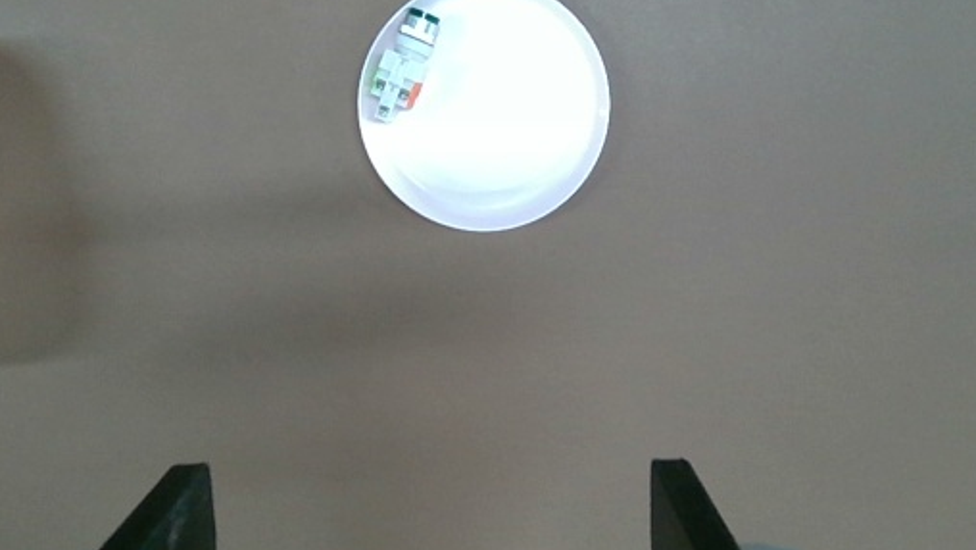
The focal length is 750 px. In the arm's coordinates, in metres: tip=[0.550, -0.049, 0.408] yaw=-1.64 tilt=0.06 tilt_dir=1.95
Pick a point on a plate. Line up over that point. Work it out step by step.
Plate: at (500, 139)
Going straight down, the gripper lands at: (490, 207)
Error right in the image ≈ 0.007 m
Error up in the image ≈ 0.052 m
Image right, in the arm's axes = (cos(yaw), sin(yaw)) = (cos(-1.64), sin(-1.64)) = (-0.069, -0.998)
Image up, in the arm's axes = (-sin(yaw), cos(yaw)) = (0.998, -0.069)
Move = error right * image right + error up * image up = 0.007 * (-0.069, -0.998) + 0.052 * (0.998, -0.069) = (0.051, -0.011) m
Goal = tip + move = (0.550, -0.049) + (0.051, -0.011) = (0.601, -0.060) m
Length of the move = sqrt(0.051^2 + (-0.011)^2) = 0.052 m
Lined up before moving (within 0.02 m)? 0.052 >= 0.02, so no
